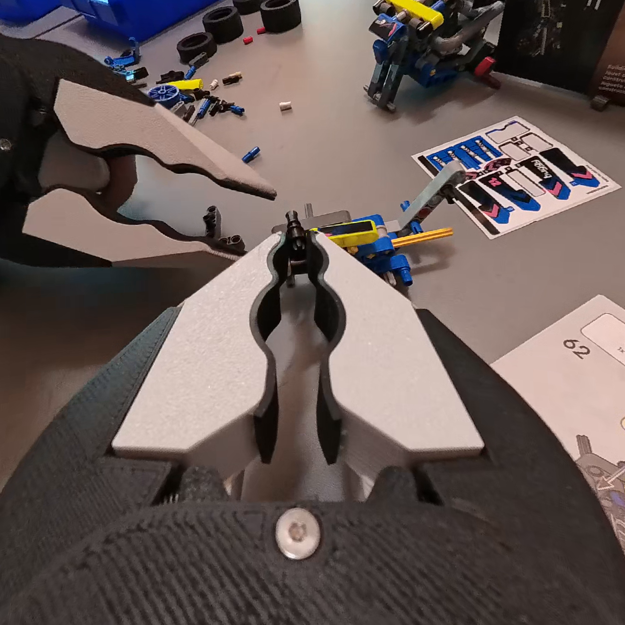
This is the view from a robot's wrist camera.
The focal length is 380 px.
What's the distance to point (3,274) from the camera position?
Roughly 25.6 centimeters
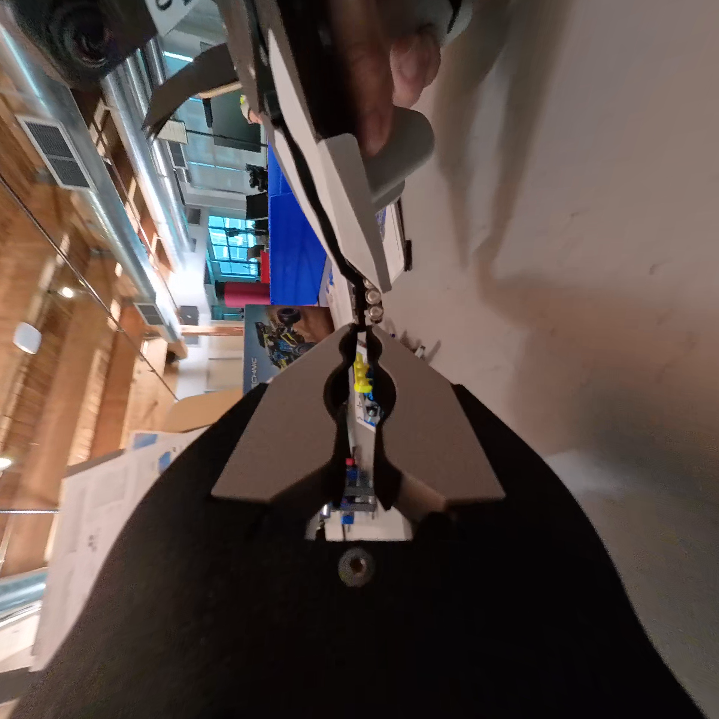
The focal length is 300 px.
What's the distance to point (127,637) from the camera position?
Roughly 4.3 centimeters
